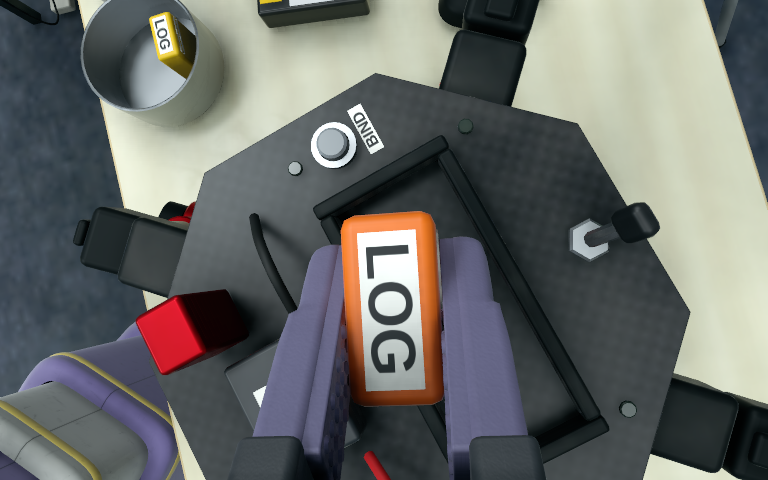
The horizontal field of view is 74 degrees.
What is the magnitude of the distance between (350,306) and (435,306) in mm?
17

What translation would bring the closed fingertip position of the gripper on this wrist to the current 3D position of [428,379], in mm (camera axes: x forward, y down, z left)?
(-27, 21, -5)

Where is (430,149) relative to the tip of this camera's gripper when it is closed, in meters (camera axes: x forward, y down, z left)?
(0.058, -0.040, -0.013)

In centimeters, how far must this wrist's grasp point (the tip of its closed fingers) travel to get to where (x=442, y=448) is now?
8.7

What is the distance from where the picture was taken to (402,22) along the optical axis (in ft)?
1.569

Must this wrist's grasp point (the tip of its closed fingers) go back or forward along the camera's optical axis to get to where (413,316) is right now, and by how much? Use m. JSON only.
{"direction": "back", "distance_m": 0.027}

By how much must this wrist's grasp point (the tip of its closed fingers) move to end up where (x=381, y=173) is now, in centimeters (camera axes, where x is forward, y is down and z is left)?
(5.9, -3.1, 0.5)

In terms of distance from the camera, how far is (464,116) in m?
0.199

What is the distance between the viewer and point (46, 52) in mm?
1351

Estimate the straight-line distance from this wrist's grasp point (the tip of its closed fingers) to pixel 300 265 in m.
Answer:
0.082

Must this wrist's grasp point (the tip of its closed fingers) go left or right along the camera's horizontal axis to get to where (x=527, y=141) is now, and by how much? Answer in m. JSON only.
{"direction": "right", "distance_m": 0.051}

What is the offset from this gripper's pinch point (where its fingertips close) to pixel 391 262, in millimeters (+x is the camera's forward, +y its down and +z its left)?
(-26, -2, 2)

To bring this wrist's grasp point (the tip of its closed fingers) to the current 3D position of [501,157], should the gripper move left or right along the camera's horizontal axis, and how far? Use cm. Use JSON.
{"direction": "right", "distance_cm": 4.1}

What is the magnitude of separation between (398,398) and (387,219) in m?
0.036

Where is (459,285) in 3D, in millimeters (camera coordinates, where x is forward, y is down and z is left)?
(109, 10, -16)

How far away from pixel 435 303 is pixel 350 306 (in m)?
0.017

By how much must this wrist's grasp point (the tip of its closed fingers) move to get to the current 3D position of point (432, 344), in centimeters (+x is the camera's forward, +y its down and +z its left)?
(-2.7, 1.4, -0.6)

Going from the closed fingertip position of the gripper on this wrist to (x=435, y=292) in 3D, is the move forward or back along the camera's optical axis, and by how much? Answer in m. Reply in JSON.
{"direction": "back", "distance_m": 0.026}

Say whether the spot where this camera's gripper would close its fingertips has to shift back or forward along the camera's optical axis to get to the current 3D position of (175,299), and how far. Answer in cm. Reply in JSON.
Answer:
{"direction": "forward", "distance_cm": 3.7}

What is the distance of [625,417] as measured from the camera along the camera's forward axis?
0.615ft
